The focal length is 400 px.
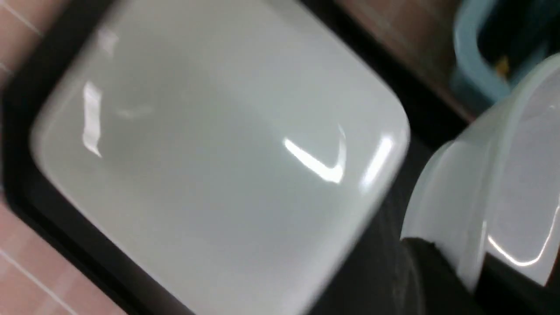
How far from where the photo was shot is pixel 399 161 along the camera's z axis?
1.167ft

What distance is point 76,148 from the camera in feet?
1.155

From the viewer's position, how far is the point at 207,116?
35.8cm

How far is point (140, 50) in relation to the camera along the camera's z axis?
360 millimetres

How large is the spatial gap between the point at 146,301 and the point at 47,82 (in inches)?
8.47

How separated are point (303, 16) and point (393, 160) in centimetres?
15.5

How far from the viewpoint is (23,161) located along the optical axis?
14.00 inches

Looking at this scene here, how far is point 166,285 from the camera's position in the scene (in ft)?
1.116

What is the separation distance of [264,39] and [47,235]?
25.9cm

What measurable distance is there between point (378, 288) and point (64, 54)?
1.150 ft

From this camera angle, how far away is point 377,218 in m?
0.349

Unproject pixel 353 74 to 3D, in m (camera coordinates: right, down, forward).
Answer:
(0.059, -0.082, 0.363)

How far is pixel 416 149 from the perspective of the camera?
1.179 ft

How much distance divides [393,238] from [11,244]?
339mm

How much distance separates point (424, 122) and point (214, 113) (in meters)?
0.191

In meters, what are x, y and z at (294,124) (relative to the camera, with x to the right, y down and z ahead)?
(0.005, -0.037, 0.359)

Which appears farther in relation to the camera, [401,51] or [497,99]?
[401,51]

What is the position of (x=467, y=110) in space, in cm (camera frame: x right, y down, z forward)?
(16.5, -5.0, 36.8)

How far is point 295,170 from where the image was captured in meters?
0.355
